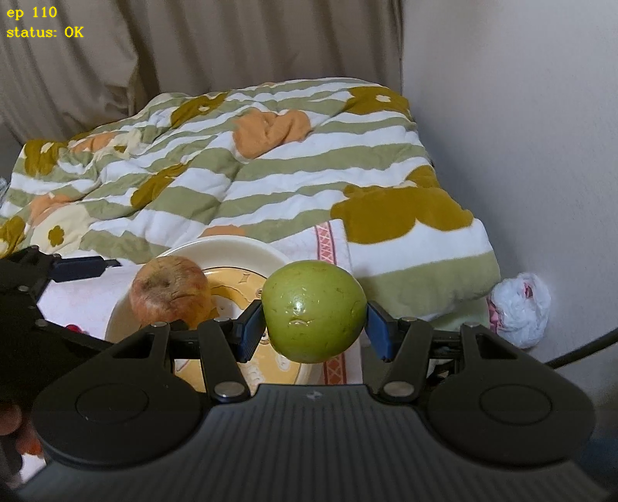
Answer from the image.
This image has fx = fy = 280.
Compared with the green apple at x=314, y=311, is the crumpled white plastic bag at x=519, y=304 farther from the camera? yes
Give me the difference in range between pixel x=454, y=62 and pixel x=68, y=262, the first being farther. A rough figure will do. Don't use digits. forty-six centimetres
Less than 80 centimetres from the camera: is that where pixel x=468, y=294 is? yes
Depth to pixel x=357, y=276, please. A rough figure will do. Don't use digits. forty centimetres
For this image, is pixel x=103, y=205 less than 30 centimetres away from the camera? no
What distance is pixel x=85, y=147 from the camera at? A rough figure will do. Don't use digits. eighty-three centimetres
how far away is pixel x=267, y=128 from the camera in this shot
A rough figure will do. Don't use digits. seventy-six centimetres
